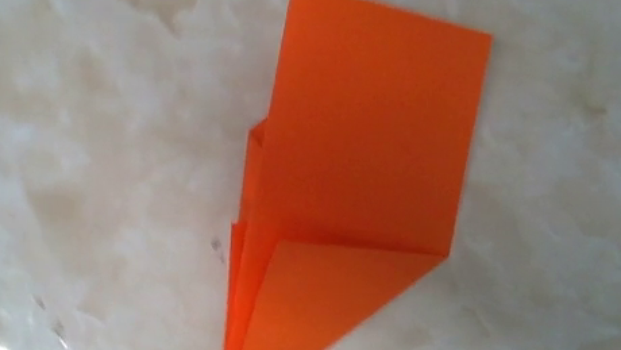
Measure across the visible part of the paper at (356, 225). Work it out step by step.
Real span ≈ 9.9 cm
Endpoints: (241, 203), (450, 244)
Span in the image = √((450 - 241)² + (244 - 203)²) = 213 px
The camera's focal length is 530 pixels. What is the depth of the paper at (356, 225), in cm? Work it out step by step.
Distance from the camera = focal length × real span / span in the image = 530 × 9.9 / 213 = 24.6 cm
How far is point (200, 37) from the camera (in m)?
0.259
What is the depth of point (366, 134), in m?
0.232
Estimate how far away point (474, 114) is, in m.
0.245
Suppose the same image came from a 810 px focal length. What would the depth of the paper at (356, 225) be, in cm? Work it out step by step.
Distance from the camera = focal length × real span / span in the image = 810 × 9.9 / 213 = 37.6 cm
